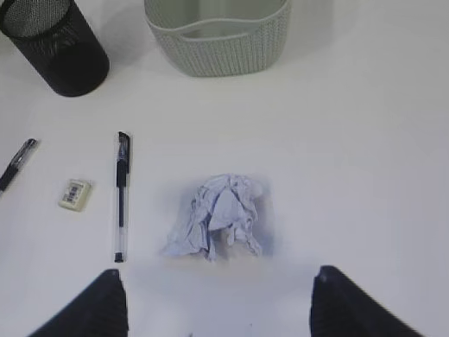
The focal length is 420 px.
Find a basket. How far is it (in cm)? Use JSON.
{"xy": [212, 38], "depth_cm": 41.8}
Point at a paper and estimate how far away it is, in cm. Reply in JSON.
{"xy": [222, 205], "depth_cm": 38.7}
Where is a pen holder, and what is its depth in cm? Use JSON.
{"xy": [49, 30], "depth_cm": 42.6}
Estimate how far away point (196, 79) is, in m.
0.497
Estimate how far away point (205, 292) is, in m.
0.400
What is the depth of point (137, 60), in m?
0.524
